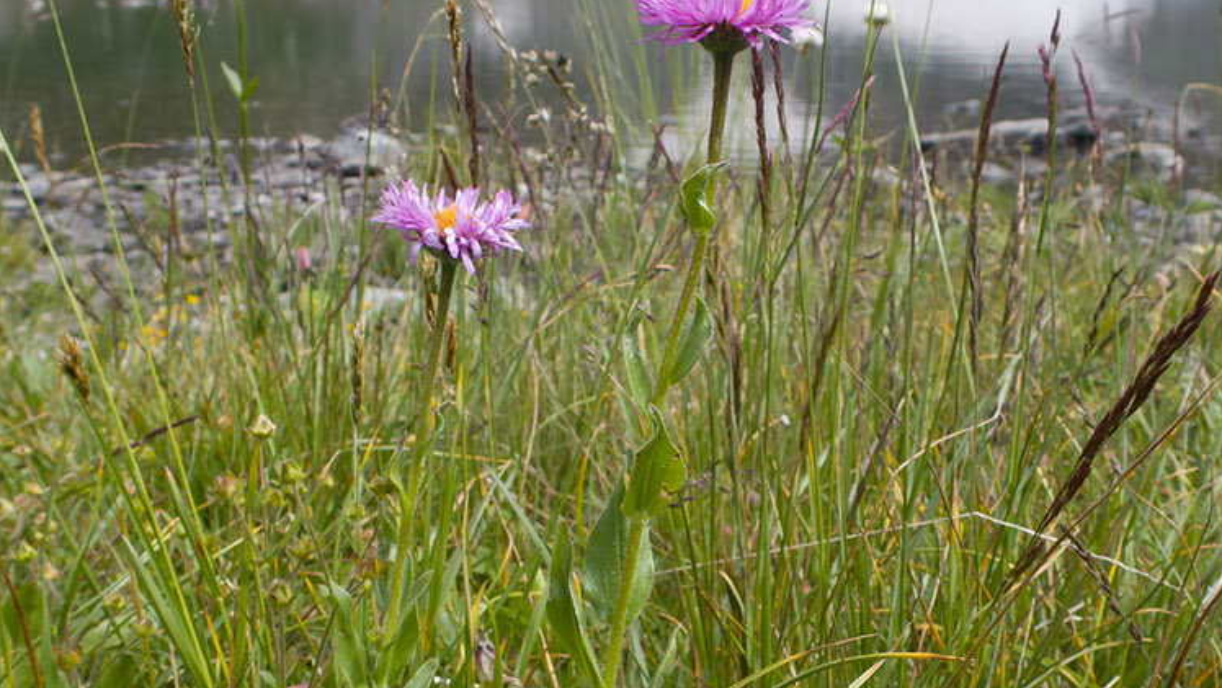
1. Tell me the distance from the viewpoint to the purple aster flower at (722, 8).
33.7 cm
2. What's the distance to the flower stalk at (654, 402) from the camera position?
29.9 cm
